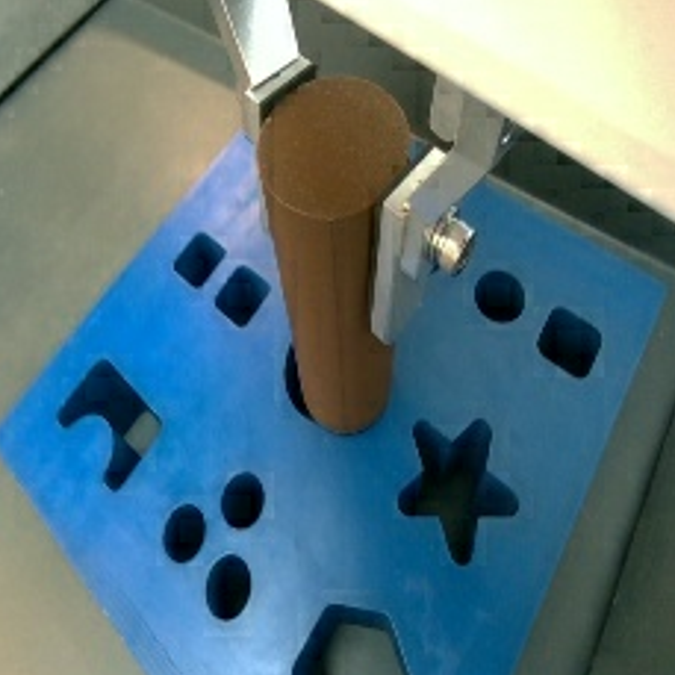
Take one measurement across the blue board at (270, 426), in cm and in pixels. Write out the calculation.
Physical size ~ 23.9 cm
Edges: (68, 344), (564, 547)
Size in the image = sqrt((564 - 68)**2 + (547 - 344)**2) = 536 px
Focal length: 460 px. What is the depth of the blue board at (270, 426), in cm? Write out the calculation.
Depth = focal length * physical size / size in the image = 460 * 23.9 / 536 = 20.5 cm
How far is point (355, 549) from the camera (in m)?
0.18
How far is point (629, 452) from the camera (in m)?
0.23
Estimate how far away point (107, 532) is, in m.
0.20
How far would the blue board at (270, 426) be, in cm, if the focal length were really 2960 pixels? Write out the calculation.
Depth = focal length * physical size / size in the image = 2960 * 23.9 / 536 = 132.0 cm
